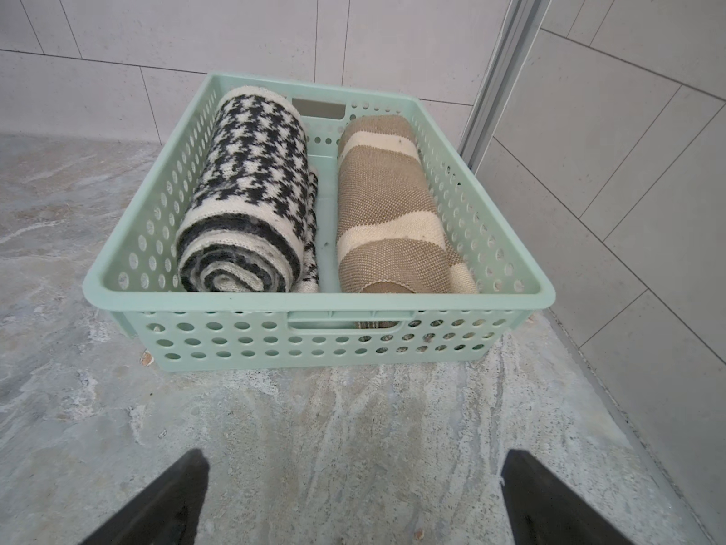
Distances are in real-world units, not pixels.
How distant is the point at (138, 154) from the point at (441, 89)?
0.415 m
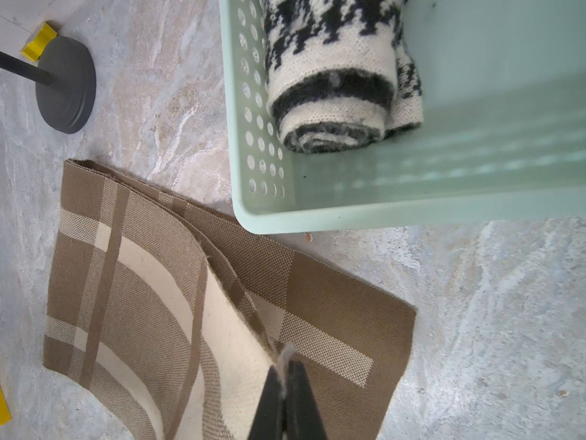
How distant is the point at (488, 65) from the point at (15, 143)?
0.678 m
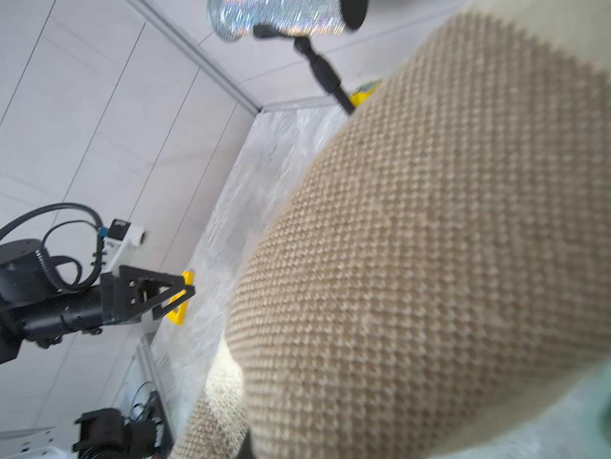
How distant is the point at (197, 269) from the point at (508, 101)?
0.756 m
